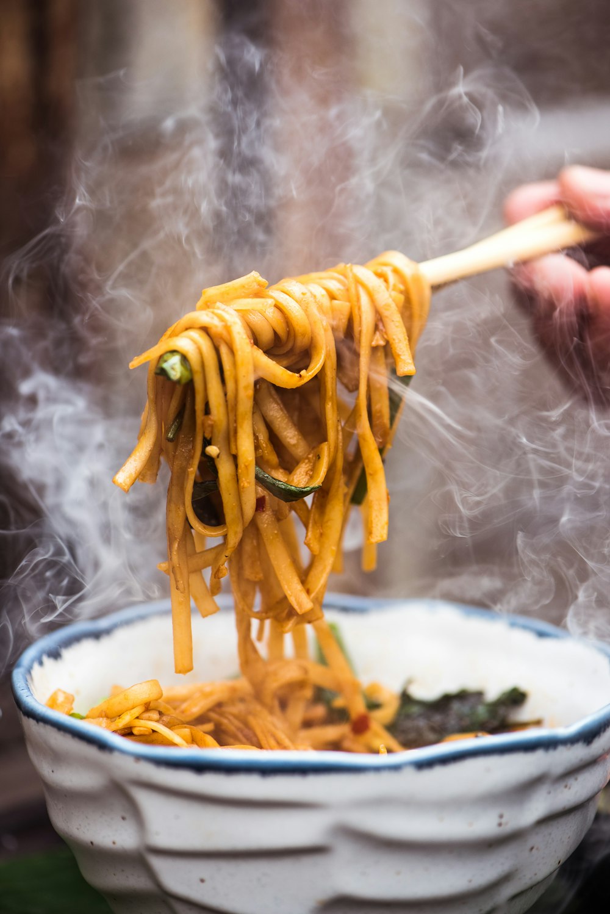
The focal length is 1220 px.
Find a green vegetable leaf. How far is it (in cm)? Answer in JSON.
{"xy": [451, 715], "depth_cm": 35.7}
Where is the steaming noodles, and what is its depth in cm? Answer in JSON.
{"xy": [272, 489], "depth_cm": 30.1}
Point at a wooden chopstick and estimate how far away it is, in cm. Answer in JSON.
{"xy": [510, 246], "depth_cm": 33.1}
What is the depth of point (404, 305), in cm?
32.1
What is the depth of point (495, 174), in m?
0.446
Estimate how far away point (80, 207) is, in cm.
44.6
